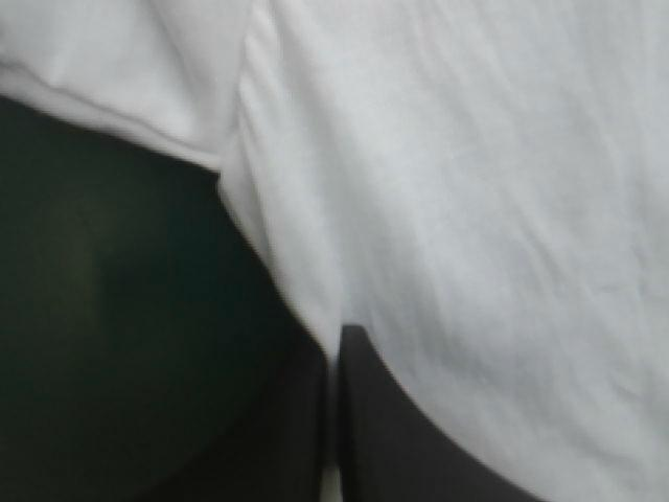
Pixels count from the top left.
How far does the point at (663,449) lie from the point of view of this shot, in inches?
4.7 inches

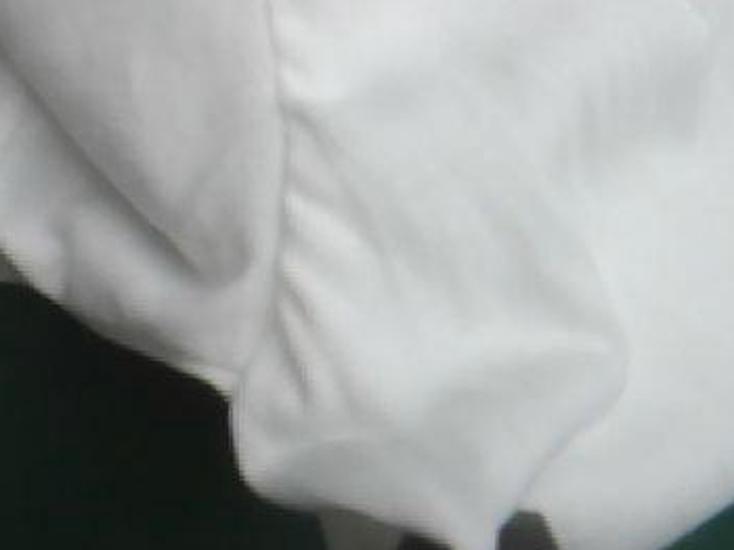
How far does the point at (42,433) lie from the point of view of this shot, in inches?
6.6 inches

